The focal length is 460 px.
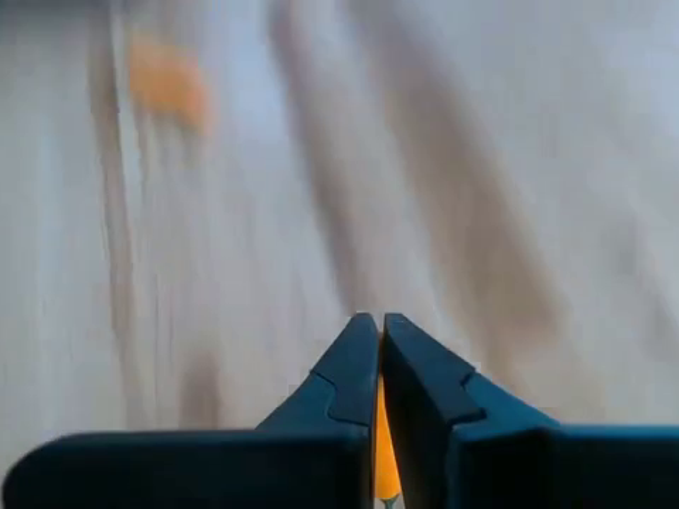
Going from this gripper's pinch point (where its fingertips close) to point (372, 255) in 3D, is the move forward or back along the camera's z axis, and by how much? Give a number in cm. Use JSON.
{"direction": "forward", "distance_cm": 9.2}

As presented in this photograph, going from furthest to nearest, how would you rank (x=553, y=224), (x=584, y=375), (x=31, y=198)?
(x=31, y=198), (x=553, y=224), (x=584, y=375)

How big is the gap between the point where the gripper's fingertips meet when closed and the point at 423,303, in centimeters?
8.5

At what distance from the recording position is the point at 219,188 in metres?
0.218

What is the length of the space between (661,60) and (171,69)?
0.835 feet

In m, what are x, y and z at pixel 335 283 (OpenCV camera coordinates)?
(-0.001, 0.012, 0.197)

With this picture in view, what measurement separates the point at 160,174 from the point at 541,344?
188 millimetres

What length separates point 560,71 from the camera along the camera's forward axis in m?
0.231

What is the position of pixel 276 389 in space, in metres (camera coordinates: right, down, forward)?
(-0.025, 0.054, 0.182)

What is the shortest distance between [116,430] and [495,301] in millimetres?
160

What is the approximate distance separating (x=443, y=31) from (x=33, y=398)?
0.261m

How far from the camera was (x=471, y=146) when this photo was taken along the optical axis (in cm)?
21.8

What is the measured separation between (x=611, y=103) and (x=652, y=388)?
134 mm

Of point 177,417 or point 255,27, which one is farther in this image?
point 255,27

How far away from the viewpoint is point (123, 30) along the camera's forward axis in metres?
0.263

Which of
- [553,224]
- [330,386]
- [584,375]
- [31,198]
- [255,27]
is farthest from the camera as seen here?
[255,27]

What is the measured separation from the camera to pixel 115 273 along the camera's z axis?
206 millimetres

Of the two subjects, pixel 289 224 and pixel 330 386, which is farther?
pixel 289 224

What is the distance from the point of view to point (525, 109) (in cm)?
22.4

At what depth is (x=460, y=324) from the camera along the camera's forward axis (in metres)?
0.187

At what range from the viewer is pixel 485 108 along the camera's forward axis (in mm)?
226

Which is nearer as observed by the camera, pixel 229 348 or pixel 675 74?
pixel 229 348

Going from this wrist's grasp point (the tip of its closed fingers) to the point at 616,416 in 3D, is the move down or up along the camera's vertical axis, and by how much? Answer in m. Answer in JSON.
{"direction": "down", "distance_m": 0.042}

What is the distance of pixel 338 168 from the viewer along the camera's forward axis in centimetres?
21.8

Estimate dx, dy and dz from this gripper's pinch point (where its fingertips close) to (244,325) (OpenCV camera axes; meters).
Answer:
(-0.051, 0.011, 0.084)

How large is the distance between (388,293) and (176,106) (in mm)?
148

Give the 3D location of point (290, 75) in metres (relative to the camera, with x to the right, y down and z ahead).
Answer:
(-0.026, -0.094, 0.242)
